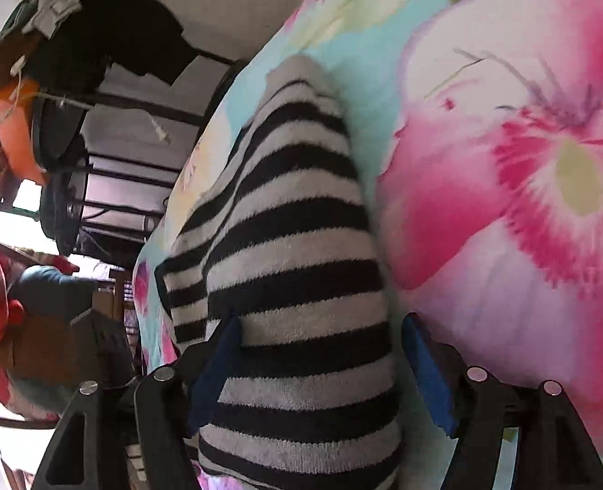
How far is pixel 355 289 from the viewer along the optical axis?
0.336 feet

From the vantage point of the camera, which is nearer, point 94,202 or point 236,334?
point 236,334

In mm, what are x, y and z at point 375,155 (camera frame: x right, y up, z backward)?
(32, 40, -118)

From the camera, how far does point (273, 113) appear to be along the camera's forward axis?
5.11 inches

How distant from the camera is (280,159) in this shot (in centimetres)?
11.7

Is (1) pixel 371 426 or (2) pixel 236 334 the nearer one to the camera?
(1) pixel 371 426

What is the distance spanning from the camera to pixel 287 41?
7.37 inches

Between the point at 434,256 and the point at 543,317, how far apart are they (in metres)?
0.05

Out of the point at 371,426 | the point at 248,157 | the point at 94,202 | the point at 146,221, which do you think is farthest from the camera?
the point at 146,221

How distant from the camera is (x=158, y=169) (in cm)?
94.8

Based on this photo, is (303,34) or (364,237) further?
(303,34)

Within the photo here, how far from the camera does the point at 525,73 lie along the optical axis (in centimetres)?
6.0

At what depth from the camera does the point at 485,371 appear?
0.07m

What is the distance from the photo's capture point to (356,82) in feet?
0.41

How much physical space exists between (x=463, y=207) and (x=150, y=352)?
0.69 metres

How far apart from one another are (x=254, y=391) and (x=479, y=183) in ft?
0.38

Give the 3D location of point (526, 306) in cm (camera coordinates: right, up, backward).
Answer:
(6.9, -2.0, -6.5)

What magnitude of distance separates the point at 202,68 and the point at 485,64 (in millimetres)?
758

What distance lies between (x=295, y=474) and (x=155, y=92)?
88.8cm

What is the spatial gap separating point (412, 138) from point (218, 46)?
2.266ft

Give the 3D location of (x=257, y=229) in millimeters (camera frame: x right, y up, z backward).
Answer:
(-18, 6, -114)

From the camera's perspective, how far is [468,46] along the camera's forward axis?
7.5 centimetres

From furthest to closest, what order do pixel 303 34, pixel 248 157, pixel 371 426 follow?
pixel 303 34 → pixel 248 157 → pixel 371 426
